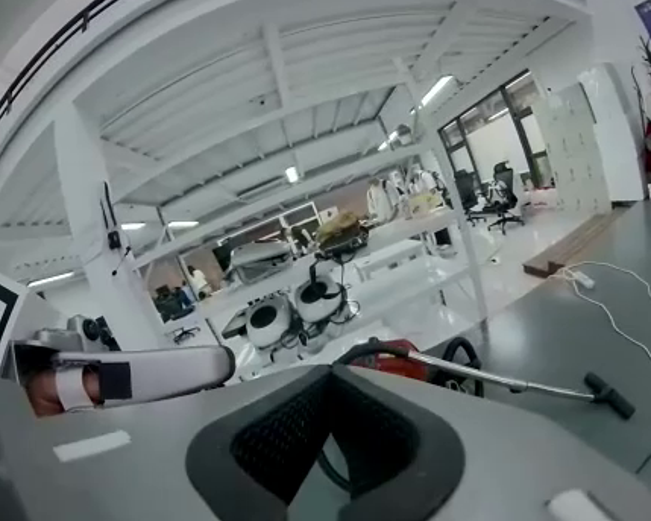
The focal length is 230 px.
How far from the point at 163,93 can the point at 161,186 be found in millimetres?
1186

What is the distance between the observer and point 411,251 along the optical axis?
1.932m

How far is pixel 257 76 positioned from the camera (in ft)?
6.443

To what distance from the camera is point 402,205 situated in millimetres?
1562

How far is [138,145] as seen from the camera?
6.922ft

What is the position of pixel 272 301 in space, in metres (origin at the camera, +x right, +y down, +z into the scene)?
(-0.359, 0.278, 1.524)

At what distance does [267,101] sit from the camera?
250.1cm

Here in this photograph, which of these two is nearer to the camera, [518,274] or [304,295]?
[304,295]

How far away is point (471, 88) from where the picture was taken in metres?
3.665

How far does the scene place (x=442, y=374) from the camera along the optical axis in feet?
2.436

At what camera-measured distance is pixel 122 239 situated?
1137 mm

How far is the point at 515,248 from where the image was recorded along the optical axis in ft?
8.360

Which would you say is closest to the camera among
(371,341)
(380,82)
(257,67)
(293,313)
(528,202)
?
(371,341)

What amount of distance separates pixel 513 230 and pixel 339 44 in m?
3.713

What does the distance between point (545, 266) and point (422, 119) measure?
6.212 ft

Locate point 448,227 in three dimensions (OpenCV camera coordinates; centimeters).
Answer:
(206.4, -55.1, 353.7)

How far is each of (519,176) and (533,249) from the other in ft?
6.751

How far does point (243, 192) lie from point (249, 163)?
302.5cm

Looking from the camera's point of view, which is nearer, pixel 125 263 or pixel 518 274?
pixel 125 263

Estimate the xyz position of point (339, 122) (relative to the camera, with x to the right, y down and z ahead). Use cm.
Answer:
(9.8, -103.5, 155.2)

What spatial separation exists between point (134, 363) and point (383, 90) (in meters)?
1.620

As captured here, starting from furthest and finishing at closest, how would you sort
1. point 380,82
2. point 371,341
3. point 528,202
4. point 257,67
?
point 528,202 > point 257,67 > point 380,82 > point 371,341

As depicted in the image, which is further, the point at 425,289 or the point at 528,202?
the point at 528,202
